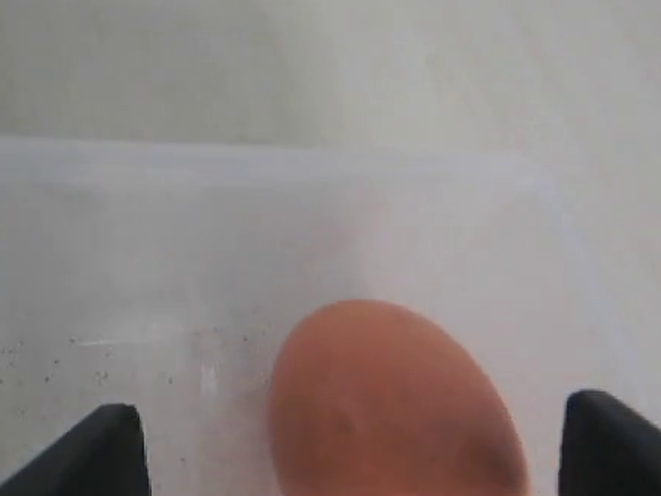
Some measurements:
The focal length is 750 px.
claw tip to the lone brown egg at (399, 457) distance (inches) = 0.3
